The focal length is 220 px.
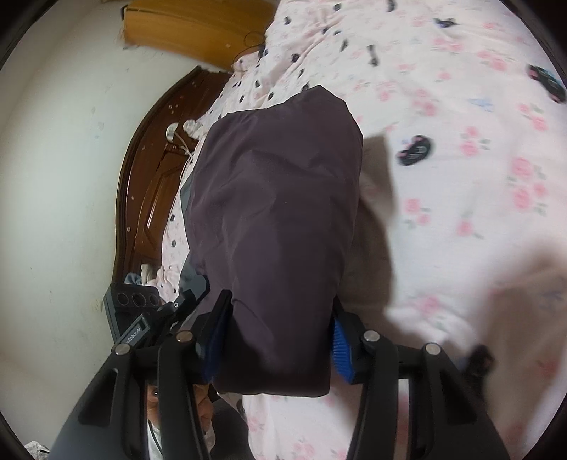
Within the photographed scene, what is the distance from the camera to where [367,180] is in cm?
15.9

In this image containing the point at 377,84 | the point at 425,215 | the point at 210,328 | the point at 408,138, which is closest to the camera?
the point at 210,328

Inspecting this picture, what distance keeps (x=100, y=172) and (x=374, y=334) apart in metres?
1.62

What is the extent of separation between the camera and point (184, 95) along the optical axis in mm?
1204

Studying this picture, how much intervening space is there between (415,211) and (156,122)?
1.57m

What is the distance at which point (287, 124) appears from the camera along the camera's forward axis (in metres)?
0.12

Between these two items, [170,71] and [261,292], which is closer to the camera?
[261,292]

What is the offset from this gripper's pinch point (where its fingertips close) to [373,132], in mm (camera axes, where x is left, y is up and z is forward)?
(-86, 132, 38)

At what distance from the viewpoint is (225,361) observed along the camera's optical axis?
97mm

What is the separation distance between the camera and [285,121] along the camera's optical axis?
12.6 centimetres

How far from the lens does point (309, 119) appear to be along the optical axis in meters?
0.12

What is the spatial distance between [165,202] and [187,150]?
0.35 m

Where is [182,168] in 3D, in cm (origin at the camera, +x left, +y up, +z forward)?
(58.3, 42.6, 120.5)

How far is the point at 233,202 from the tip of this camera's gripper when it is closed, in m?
0.07

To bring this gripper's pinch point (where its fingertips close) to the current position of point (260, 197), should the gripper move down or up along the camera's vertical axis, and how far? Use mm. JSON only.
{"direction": "up", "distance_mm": 59}

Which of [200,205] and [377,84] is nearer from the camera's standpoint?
[200,205]

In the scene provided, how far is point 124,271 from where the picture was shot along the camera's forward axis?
3.784 ft

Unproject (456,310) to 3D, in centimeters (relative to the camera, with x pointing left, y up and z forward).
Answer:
(-8.8, -3.6, 7.6)

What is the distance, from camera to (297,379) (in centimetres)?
9.4

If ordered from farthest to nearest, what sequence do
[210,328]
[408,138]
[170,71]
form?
[170,71]
[408,138]
[210,328]

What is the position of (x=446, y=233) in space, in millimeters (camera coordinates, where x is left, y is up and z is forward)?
(-93, 3, 94)

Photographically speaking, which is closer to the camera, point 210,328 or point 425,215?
point 210,328

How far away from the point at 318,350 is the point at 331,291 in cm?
3.1

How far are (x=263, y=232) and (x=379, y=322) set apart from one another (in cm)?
9.0

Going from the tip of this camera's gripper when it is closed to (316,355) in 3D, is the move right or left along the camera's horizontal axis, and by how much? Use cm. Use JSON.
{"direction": "right", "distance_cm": 1.9}

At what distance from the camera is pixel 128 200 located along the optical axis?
3.725 ft

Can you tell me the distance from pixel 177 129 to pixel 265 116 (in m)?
1.38
